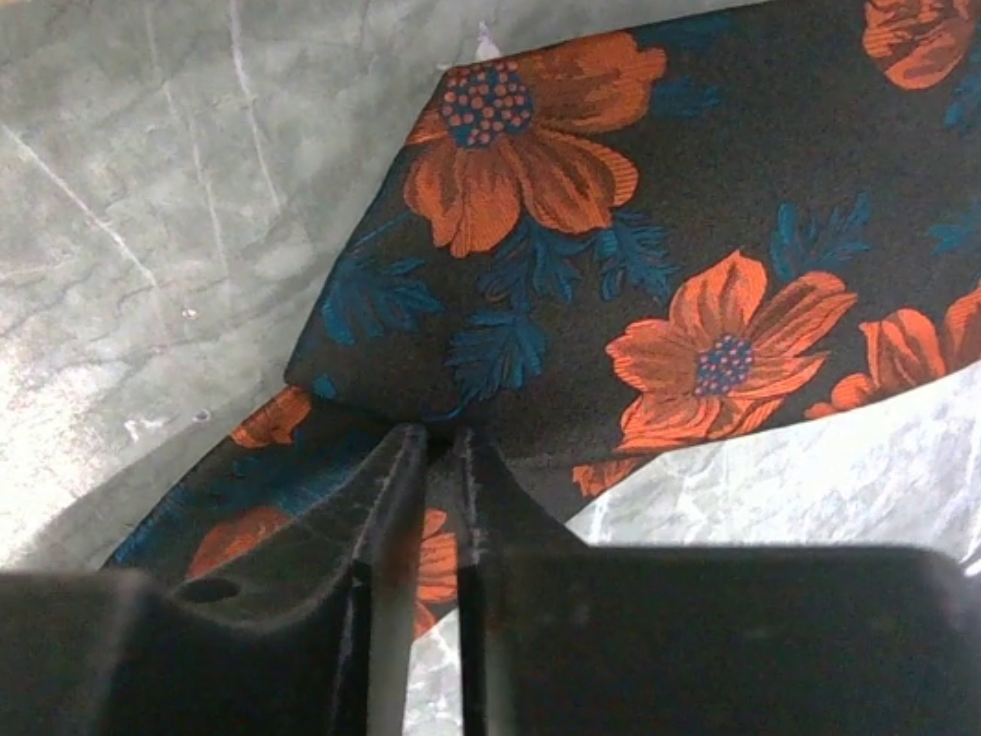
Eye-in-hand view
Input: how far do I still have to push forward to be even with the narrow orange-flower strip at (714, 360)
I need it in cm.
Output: around 1.2 cm
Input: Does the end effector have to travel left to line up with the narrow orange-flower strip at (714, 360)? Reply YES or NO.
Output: NO
